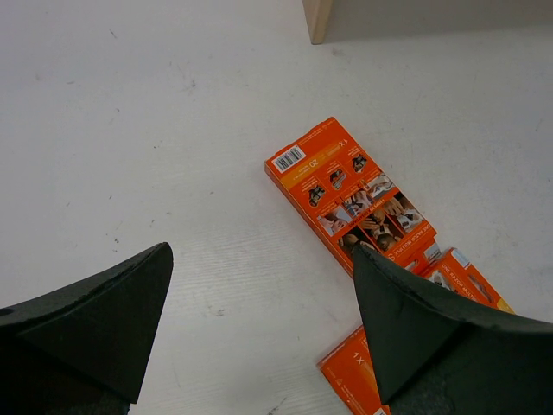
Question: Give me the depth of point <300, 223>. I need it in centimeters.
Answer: 37.7

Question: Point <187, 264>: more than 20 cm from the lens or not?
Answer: Yep.

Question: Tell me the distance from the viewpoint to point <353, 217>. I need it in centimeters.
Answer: 35.6

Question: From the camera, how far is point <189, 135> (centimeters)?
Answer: 40.1

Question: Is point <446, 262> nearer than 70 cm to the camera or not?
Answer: Yep.

